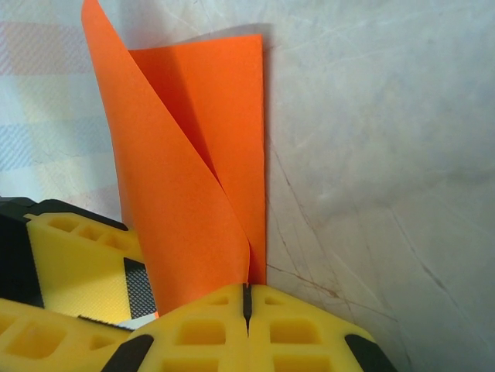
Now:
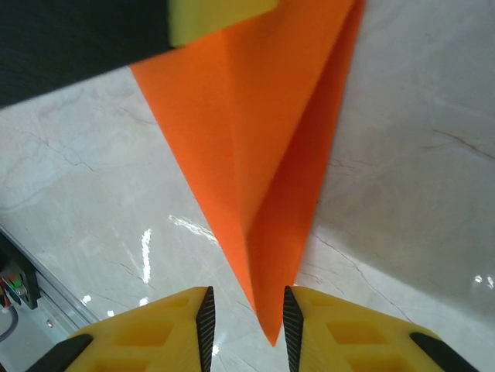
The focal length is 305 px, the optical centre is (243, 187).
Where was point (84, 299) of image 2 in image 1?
out of view
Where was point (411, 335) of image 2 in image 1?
on the gripper
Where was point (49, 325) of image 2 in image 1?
out of view
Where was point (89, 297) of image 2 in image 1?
out of view
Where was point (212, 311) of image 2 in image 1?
on the gripper
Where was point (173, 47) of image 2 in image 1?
moved
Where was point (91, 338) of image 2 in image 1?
on the gripper
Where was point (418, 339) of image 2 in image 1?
on the gripper
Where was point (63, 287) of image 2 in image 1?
out of view
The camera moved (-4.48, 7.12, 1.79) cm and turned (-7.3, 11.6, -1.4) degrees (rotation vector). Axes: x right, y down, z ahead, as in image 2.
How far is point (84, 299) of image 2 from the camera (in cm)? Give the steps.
Match in image 1: out of view, so can't triangulate
Depth by eye ≈ 26.7 cm
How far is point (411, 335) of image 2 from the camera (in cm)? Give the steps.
Match in image 1: it moves with the camera, so can't triangulate
Depth by eye ≈ 6.1 cm
